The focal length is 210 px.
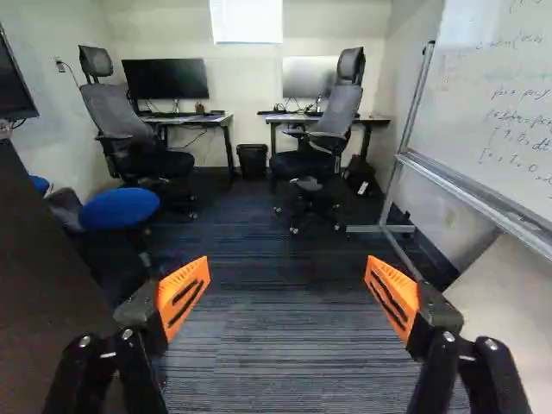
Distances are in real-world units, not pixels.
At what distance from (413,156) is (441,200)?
1.376ft

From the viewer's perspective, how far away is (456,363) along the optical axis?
0.299ft

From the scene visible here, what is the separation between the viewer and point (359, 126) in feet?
8.218

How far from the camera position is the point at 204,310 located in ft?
3.626

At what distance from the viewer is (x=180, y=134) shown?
2.602 m

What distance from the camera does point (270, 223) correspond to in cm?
179.7

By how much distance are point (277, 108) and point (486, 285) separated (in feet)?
7.895

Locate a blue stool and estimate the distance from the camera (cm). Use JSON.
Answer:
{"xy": [118, 210], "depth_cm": 88.2}

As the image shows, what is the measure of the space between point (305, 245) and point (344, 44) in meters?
2.129

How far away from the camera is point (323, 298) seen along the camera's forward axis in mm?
1164

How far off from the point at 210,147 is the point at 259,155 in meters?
0.707

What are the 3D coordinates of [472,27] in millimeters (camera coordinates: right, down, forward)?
(741, -740, 754)

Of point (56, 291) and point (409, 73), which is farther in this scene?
point (409, 73)

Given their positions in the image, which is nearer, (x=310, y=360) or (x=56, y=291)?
(x=56, y=291)

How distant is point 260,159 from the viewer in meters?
2.531

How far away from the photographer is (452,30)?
85.5 centimetres

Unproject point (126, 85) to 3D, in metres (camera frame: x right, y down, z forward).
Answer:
(-1.779, -1.475, 2.280)

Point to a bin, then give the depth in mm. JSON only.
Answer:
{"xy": [253, 162], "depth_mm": 2537}

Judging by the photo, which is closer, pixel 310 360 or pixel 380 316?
pixel 310 360
